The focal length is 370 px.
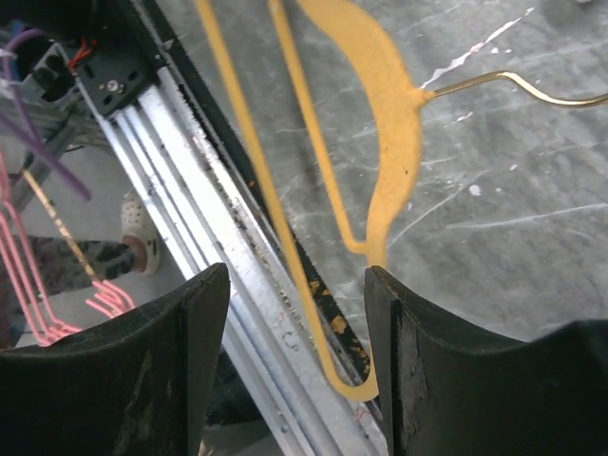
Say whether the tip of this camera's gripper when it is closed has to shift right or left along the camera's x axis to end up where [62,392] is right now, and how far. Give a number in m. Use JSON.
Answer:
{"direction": "left", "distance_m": 0.031}

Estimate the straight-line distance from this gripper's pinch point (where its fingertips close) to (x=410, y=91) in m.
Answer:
0.086

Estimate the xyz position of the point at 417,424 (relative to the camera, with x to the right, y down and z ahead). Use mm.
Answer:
(22, 40, 75)

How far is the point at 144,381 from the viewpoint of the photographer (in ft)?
0.242

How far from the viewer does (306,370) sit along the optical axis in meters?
0.314

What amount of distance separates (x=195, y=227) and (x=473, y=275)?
9.20 inches

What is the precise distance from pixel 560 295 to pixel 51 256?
46.1 cm

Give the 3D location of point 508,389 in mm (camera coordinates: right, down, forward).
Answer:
(25, 21, 46)

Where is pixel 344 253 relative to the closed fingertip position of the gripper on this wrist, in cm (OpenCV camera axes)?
(2.9, 0.5, 14.8)

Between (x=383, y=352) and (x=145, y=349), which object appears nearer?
(x=145, y=349)

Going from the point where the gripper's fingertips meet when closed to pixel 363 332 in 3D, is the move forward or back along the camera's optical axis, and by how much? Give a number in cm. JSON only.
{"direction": "forward", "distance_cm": 14.7}

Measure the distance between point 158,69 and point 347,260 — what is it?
9.48 inches

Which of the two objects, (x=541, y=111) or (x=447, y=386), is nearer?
(x=447, y=386)

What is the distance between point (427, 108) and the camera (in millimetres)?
272

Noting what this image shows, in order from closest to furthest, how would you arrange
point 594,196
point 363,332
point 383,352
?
point 383,352 → point 594,196 → point 363,332

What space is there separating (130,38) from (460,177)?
12.08 inches

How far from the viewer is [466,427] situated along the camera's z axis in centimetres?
5.8

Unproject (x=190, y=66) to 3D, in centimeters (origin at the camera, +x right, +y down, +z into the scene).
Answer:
(-10.9, -14.2, 33.4)

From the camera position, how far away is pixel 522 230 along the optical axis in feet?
0.848

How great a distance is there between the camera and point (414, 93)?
0.157 m

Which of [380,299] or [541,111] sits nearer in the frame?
[380,299]

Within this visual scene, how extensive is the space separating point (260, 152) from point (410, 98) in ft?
0.574

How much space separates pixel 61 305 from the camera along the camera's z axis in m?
0.378

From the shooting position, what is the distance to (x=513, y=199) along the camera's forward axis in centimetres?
25.9

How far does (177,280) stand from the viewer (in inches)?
13.50

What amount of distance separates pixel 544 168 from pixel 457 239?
7.5 centimetres

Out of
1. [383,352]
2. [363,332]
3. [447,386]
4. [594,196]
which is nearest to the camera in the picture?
[447,386]
